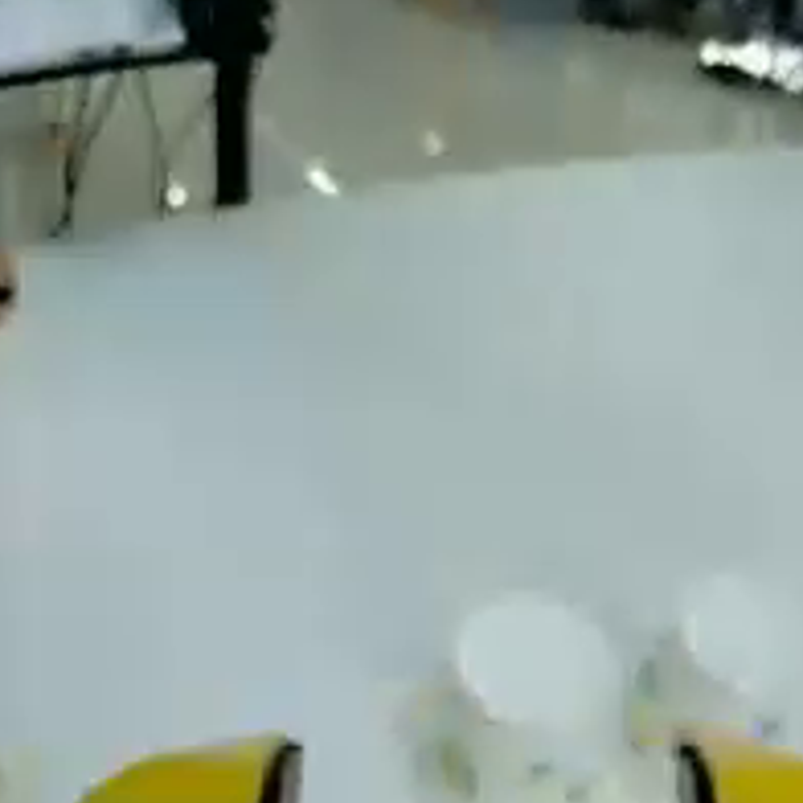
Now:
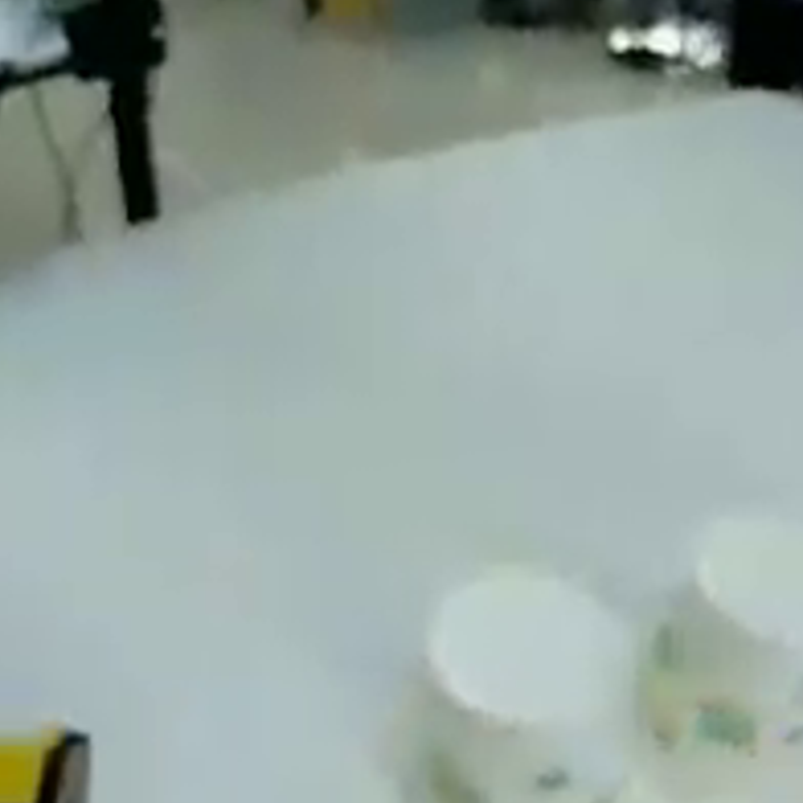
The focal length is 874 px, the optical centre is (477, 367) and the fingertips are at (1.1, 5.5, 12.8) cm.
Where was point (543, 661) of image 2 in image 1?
[543, 675]
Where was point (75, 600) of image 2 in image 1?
[147, 566]
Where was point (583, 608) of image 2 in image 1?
[586, 636]
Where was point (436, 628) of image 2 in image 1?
[461, 639]
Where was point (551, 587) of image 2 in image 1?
[557, 613]
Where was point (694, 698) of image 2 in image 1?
[668, 722]
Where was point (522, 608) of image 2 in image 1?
[531, 627]
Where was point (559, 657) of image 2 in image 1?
[558, 674]
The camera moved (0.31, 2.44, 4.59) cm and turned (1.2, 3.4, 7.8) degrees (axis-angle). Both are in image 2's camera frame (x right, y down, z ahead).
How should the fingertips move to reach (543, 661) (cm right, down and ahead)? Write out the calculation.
Match in image 1: (543, 675)
Lens distortion: too large to triangulate
Depth by eye ≈ 20.2 cm
Right of the camera ≈ 1.6 cm
Down from the camera ≈ 7.1 cm
From the fingertips = (right, down, depth) - fingertips = (1.6, 7.1, 20.2) - (1.1, 5.5, 12.8) = (0.5, 1.6, 7.4) cm
Between the fingers? no
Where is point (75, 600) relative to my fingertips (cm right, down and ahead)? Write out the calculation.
Match in image 1: (147, 566)
Lens distortion: too large to triangulate
Depth by eye ≈ 31.0 cm
Right of the camera ≈ -15.9 cm
Down from the camera ≈ 9.2 cm
From the fingertips = (right, down, depth) - fingertips = (-15.9, 9.2, 31.0) - (1.1, 5.5, 12.8) = (-17.0, 3.7, 18.2) cm
Between the fingers? no
